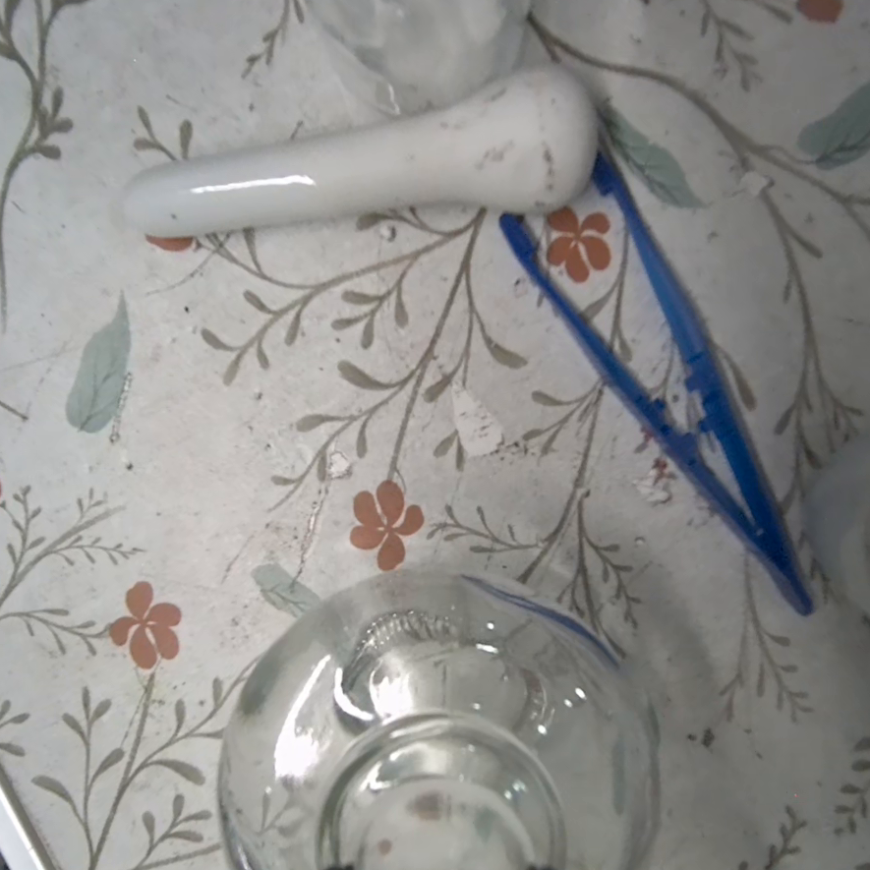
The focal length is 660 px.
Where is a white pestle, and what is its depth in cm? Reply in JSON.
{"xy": [506, 149], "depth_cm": 12.7}
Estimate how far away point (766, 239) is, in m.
0.148
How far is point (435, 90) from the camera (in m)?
0.144
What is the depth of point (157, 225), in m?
0.143
